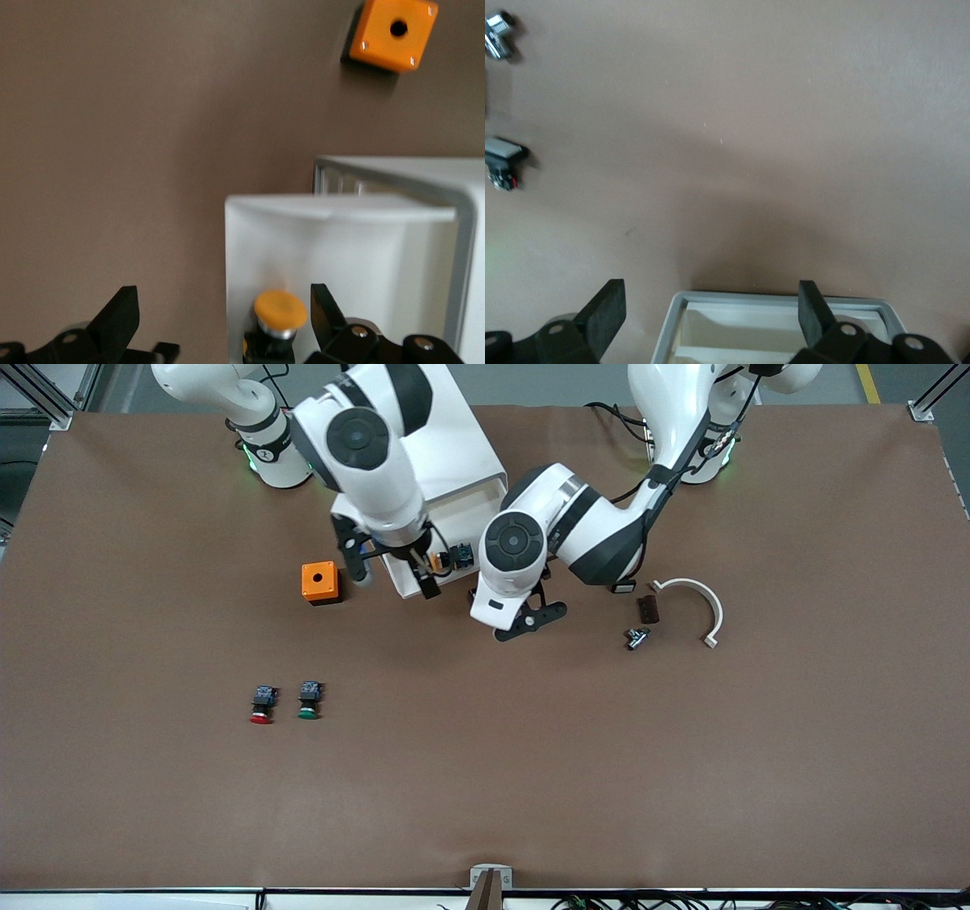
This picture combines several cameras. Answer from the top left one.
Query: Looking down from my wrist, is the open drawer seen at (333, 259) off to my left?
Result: no
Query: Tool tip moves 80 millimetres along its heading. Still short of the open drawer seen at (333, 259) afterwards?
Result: no
